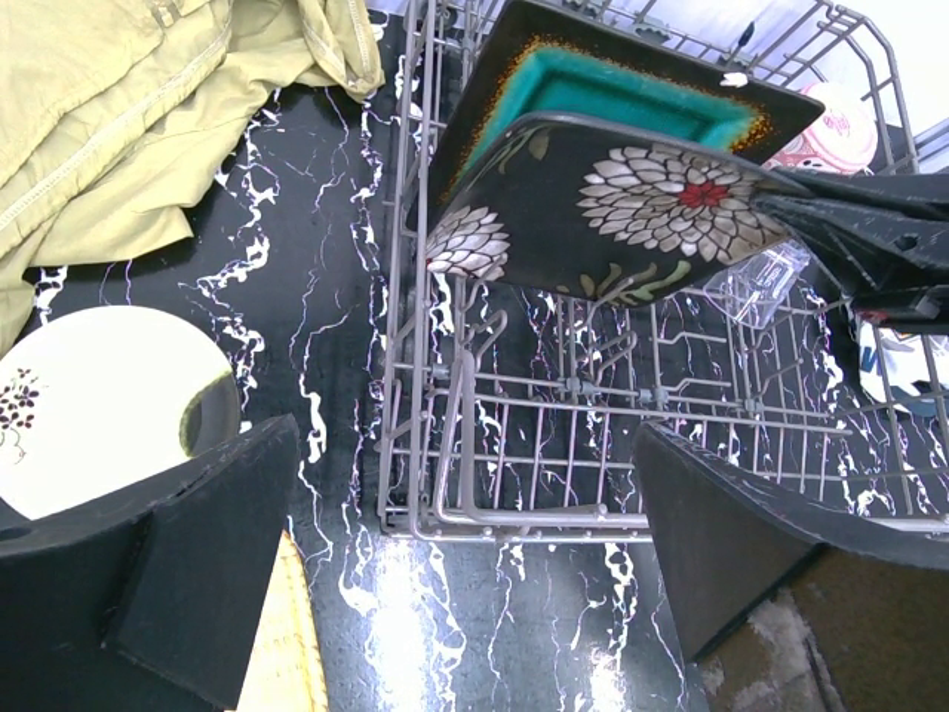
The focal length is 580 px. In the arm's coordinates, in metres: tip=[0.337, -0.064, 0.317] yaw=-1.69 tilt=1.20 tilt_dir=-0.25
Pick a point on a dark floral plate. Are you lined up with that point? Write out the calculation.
Dark floral plate: at (623, 208)
Spot straight below the gripper: (332, 507)
Offset right in the image: about 0.129 m
Offset up in the image: about 0.161 m
Image right, in the arm's axes = (cos(yaw), sin(yaw)) = (cos(-1.69), sin(-1.69)) = (-0.119, -0.993)
Image up, in the arm's axes = (-sin(yaw), cos(yaw)) = (0.993, -0.119)
Move = offset right * image right + offset up * image up = 0.129 * (-0.119, -0.993) + 0.161 * (0.993, -0.119) = (0.145, -0.147) m
Target = tip + move = (0.337, -0.064) + (0.145, -0.147) = (0.482, -0.211) m
Length of the move = sqrt(0.145^2 + (-0.147)^2) = 0.206 m
Lined up (within 0.02 m)? 0.206 >= 0.02, so no
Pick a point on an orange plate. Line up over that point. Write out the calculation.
Orange plate: at (292, 631)
Spot straight below the gripper: (332, 507)
Offset right in the image: about -0.021 m
Offset up in the image: about -0.081 m
Image right, in the arm's axes = (cos(yaw), sin(yaw)) = (cos(-1.69), sin(-1.69)) = (-0.119, -0.993)
Image up, in the arm's axes = (-sin(yaw), cos(yaw)) = (0.993, -0.119)
Move = offset right * image right + offset up * image up = -0.021 * (-0.119, -0.993) + (-0.081) * (0.993, -0.119) = (-0.078, 0.030) m
Target = tip + move = (0.337, -0.064) + (-0.078, 0.030) = (0.259, -0.034) m
Length of the move = sqrt((-0.078)^2 + 0.030^2) = 0.084 m
Already lined up (within 0.02 m)? 0.084 >= 0.02, so no
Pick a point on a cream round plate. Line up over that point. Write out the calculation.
Cream round plate: at (91, 401)
Spot straight below the gripper: (332, 507)
Offset right in the image: about -0.166 m
Offset up in the image: about 0.063 m
Image right, in the arm's axes = (cos(yaw), sin(yaw)) = (cos(-1.69), sin(-1.69)) = (-0.119, -0.993)
Image up, in the arm's axes = (-sin(yaw), cos(yaw)) = (0.993, -0.119)
Move = offset right * image right + offset up * image up = -0.166 * (-0.119, -0.993) + 0.063 * (0.993, -0.119) = (0.082, 0.157) m
Target = tip + move = (0.337, -0.064) + (0.082, 0.157) = (0.419, 0.093) m
Length of the move = sqrt(0.082^2 + 0.157^2) = 0.177 m
Already lined up (within 0.02 m)? 0.177 >= 0.02, so no
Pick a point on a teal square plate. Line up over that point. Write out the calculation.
Teal square plate: at (623, 92)
Spot straight below the gripper: (332, 507)
Offset right in the image: about 0.121 m
Offset up in the image: about 0.226 m
Image right, in the arm's axes = (cos(yaw), sin(yaw)) = (cos(-1.69), sin(-1.69)) = (-0.119, -0.993)
Image up, in the arm's axes = (-sin(yaw), cos(yaw)) = (0.993, -0.119)
Move = offset right * image right + offset up * image up = 0.121 * (-0.119, -0.993) + 0.226 * (0.993, -0.119) = (0.210, -0.147) m
Target = tip + move = (0.337, -0.064) + (0.210, -0.147) = (0.547, -0.211) m
Length of the move = sqrt(0.210^2 + (-0.147)^2) = 0.256 m
Already lined up (within 0.02 m)? 0.256 >= 0.02, so no
